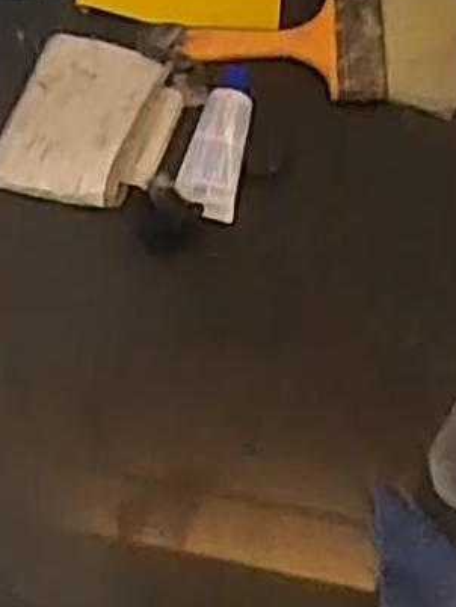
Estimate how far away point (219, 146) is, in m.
0.713
